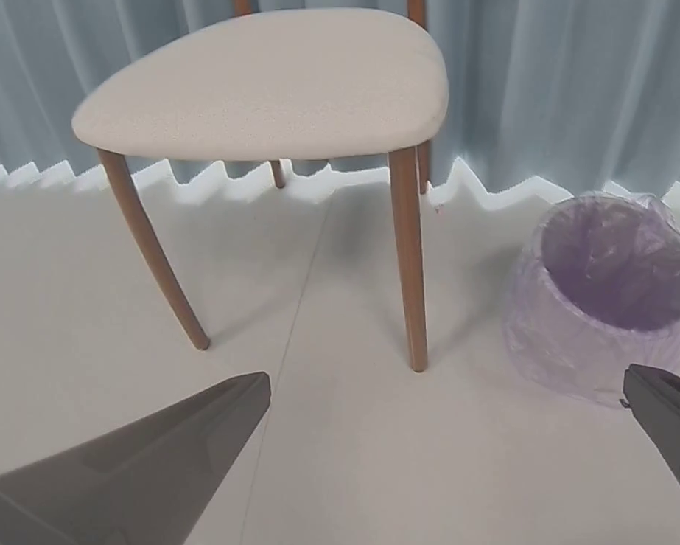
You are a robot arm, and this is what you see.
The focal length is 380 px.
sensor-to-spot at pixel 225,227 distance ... 34.2 in.
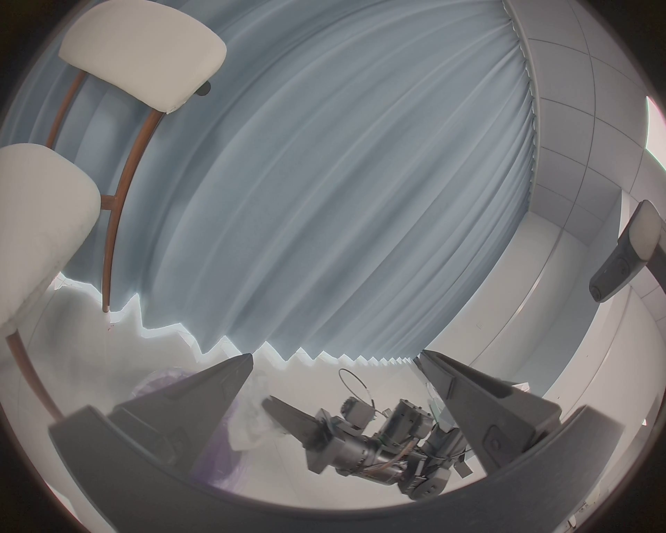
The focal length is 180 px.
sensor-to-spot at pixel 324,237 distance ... 21.4 in.
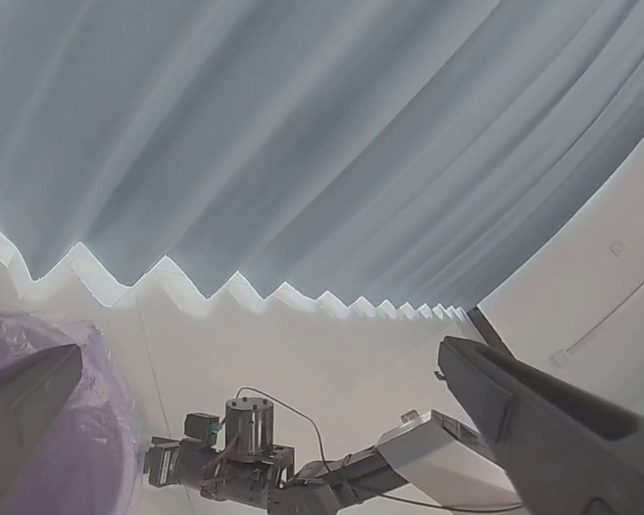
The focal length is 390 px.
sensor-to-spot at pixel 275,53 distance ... 18.5 in.
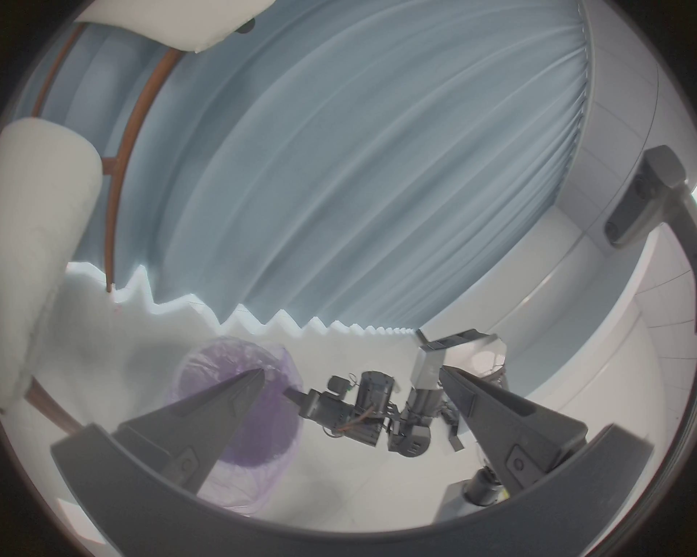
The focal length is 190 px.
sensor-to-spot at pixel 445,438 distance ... 43.3 in.
